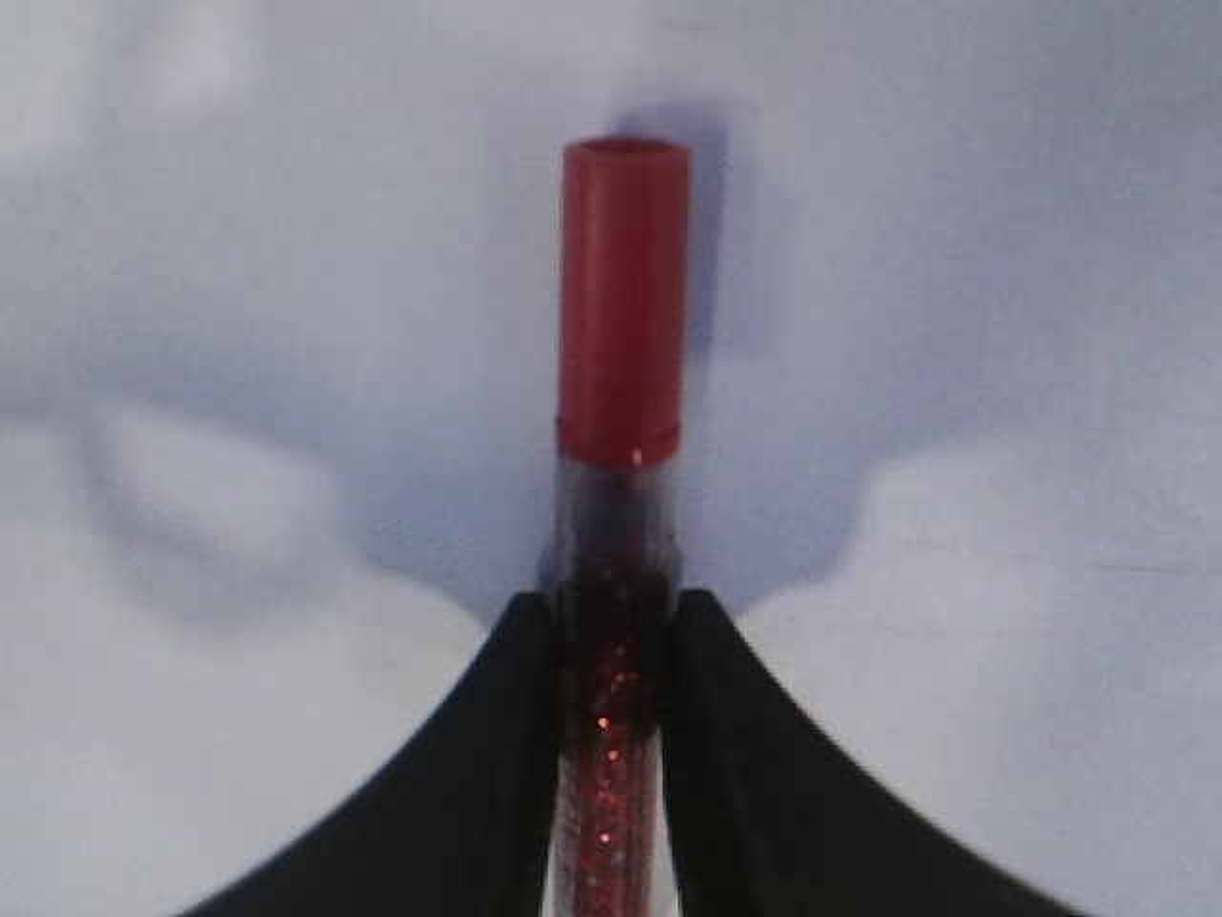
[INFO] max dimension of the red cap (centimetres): 3.4
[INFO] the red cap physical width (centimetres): 1.3
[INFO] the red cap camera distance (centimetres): 9.3
